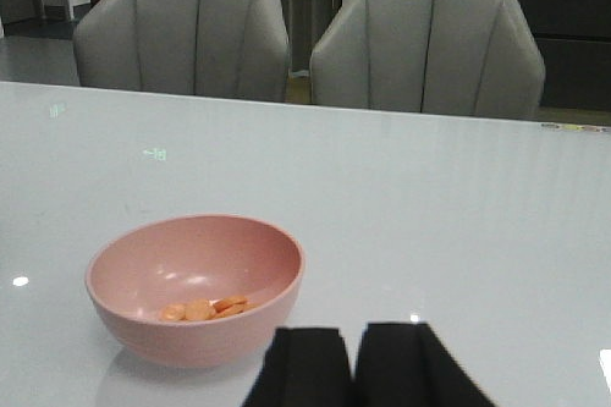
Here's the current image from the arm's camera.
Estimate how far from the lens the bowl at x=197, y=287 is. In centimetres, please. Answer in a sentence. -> The distance from the camera to the bowl at x=197, y=287 is 43.0 centimetres.
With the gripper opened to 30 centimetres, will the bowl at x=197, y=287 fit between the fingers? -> Yes.
